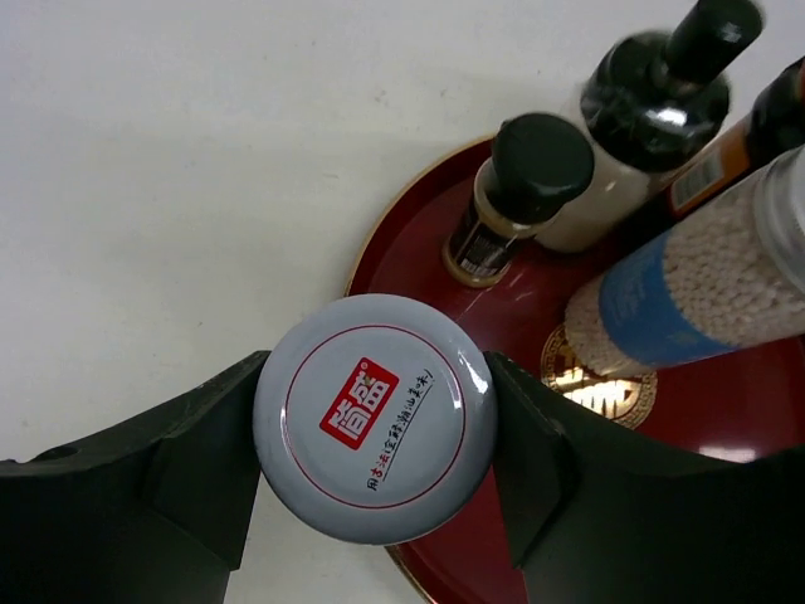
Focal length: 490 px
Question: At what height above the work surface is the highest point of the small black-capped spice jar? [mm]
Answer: About 110 millimetres.

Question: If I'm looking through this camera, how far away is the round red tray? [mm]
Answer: About 285 millimetres.

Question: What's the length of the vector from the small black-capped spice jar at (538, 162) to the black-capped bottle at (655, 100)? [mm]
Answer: About 58 millimetres.

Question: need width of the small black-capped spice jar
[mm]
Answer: About 37 millimetres.

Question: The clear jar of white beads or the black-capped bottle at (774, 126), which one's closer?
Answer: The clear jar of white beads.

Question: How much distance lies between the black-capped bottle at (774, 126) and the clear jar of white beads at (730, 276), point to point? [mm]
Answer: About 84 millimetres.

